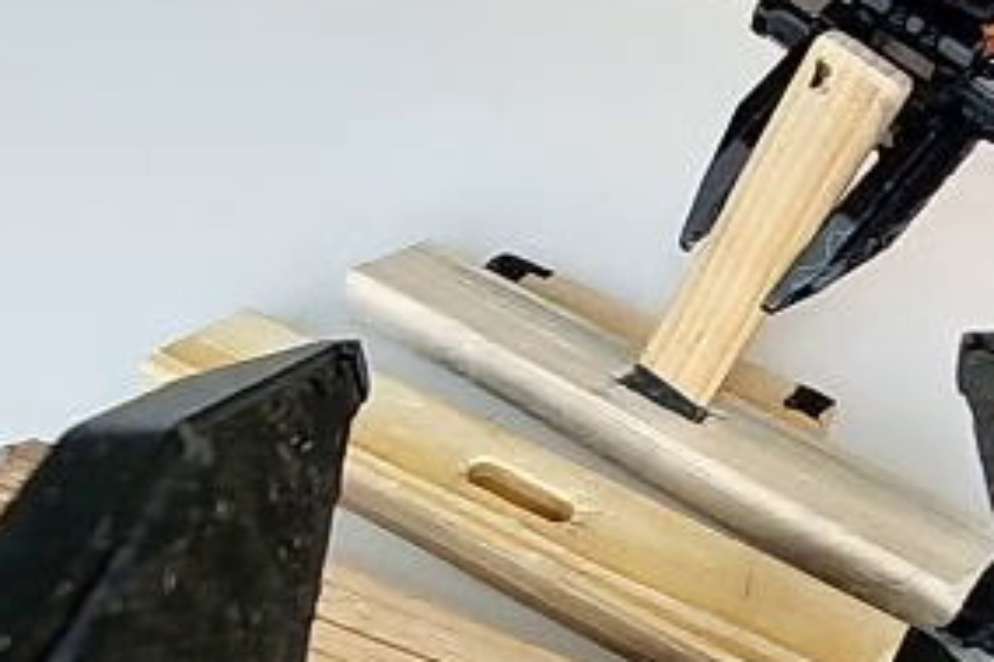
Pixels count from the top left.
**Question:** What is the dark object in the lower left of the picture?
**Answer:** A black gripper finger

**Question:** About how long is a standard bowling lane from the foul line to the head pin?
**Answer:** It is about 18 metres, or 60 feet, long.

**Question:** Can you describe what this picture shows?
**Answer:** Black gripper fingers hold an upright wooden stick above several wooden bars and boards lying on a pale surface.

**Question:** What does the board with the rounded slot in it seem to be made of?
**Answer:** It seems to be made of light-coloured wood.

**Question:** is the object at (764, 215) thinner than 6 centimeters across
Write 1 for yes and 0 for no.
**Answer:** 1

